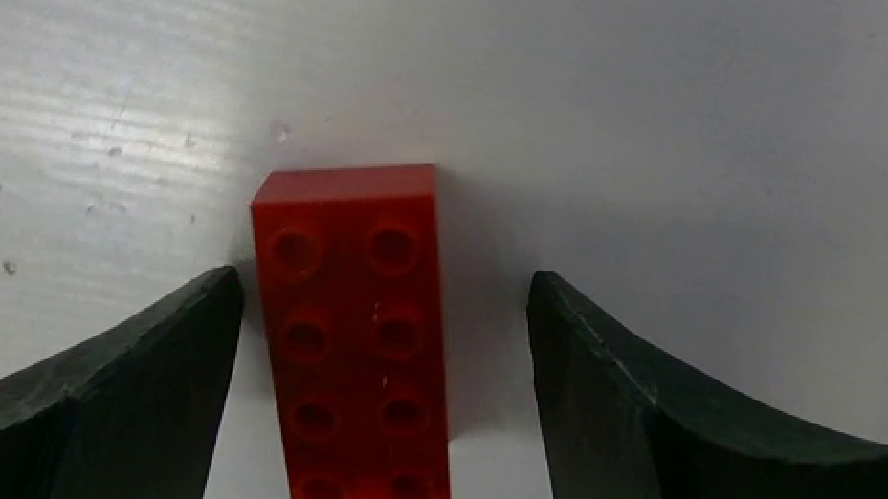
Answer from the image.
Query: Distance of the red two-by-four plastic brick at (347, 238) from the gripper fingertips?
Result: 0.027 m
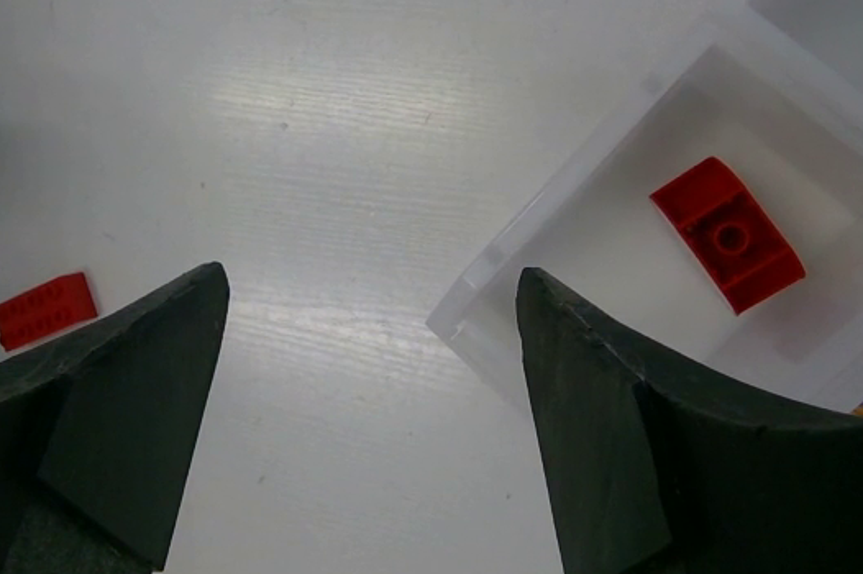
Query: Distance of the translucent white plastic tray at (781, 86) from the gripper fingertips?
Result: 0.172 m
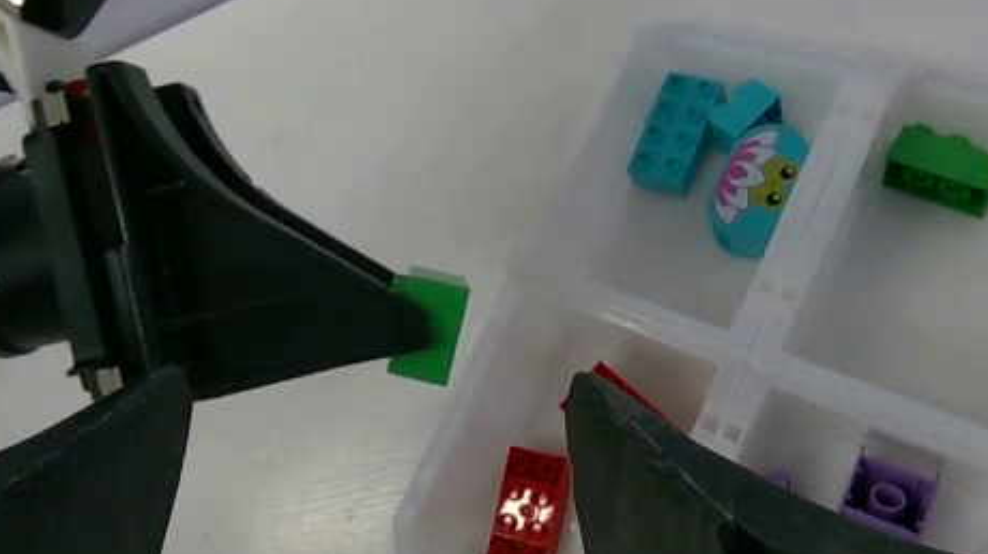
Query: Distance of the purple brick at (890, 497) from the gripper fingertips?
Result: 0.301 m
